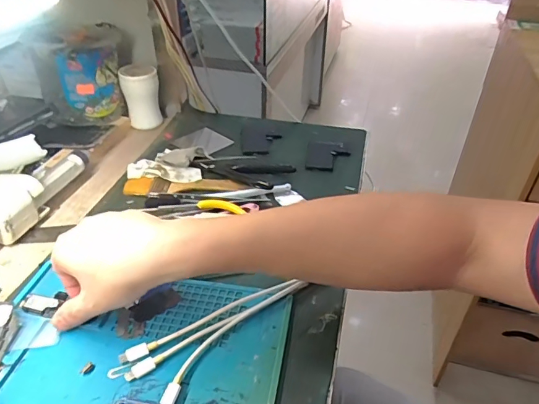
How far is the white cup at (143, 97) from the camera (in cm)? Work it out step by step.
Opposite edges: (133, 64), (146, 130)
True size ~ 10.1 cm
Size in pixels = sqrt((146 - 133)**2 + (130 - 64)**2) = 67 px
Focal length ~ 430 px
Depth = focal length * true size / size in pixels = 430 * 10.1 / 67 = 64.8 cm
